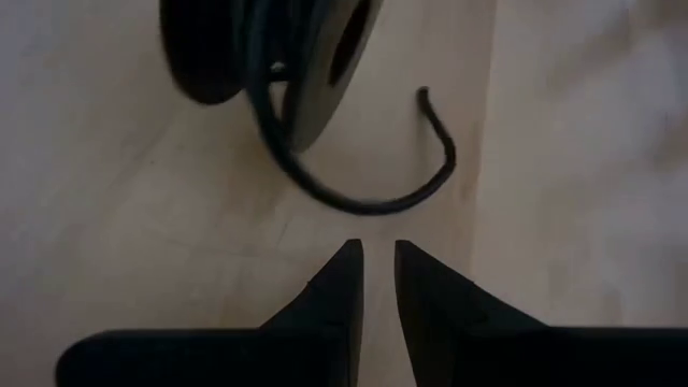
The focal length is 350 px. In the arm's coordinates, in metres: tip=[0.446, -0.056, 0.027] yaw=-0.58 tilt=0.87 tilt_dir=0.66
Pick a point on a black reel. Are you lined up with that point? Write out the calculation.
Black reel: at (312, 31)
Going straight down, the gripper lands at: (353, 273)
Offset right in the picture ≈ -0.037 m
Offset up in the picture ≈ 0.029 m
Picture right, in the arm's axes = (cos(yaw), sin(yaw)) = (cos(-0.58), sin(-0.58)) = (0.836, -0.548)
Picture up, in the arm's axes = (-sin(yaw), cos(yaw)) = (0.548, 0.836)
Move = offset right × picture right + offset up × picture up = -0.037 × (0.836, -0.548) + 0.029 × (0.548, 0.836) = (-0.015, 0.045) m
Target = tip + move = (0.446, -0.056) + (-0.015, 0.045) = (0.431, -0.011) m
Length of the move = √((-0.015)² + 0.045²) = 0.047 m
Lined up (within 0.02 m)? 0.047 ≥ 0.02, so no
